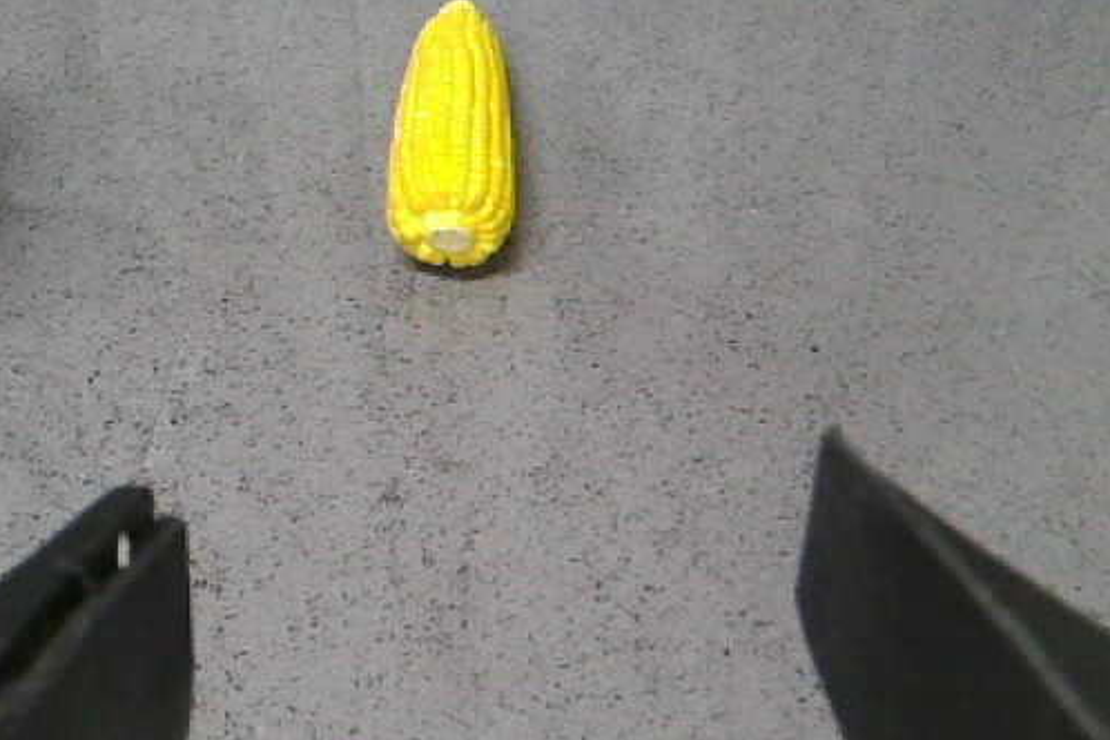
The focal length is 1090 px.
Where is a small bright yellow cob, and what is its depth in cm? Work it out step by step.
Pixel: (453, 145)
Opposite edges: (393, 132), (511, 132)
Apparent size = 511 - 393 = 118 px
Actual size ≈ 4.9 cm
Depth = focal length × actual size / apparent size = 1090 × 4.9 / 118 = 45.3 cm
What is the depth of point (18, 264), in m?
0.444
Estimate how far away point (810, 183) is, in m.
0.488
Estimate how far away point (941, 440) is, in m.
0.382
